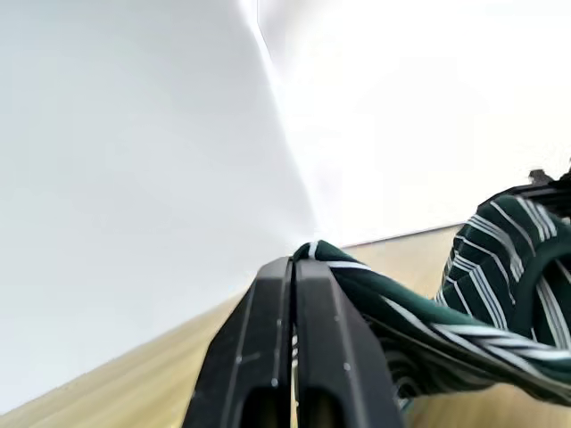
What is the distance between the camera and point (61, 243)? About 0.507 meters
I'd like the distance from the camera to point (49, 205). About 0.501 meters
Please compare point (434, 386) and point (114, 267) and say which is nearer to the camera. Point (434, 386)
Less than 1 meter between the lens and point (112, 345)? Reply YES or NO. YES
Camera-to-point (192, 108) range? About 0.733 meters
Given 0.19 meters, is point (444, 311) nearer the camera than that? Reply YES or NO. YES
